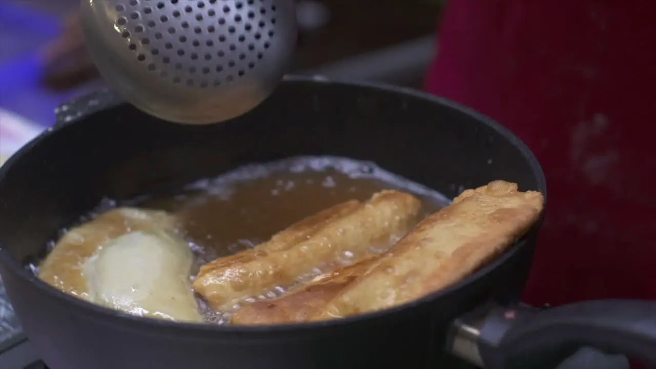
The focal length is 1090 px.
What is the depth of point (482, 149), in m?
0.52
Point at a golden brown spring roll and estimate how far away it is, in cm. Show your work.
Position in the image: (315, 251)
Opposite edges: (205, 296), (419, 206)
Span in pixels = sqrt((419 - 205)^2 + (296 - 206)^2) = 232 px
Actual span: about 10.5 cm
Depth = focal length * actual span / span in pixels = 1090 * 10.5 / 232 = 49.3 cm
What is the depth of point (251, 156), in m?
0.58
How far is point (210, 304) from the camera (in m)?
0.47
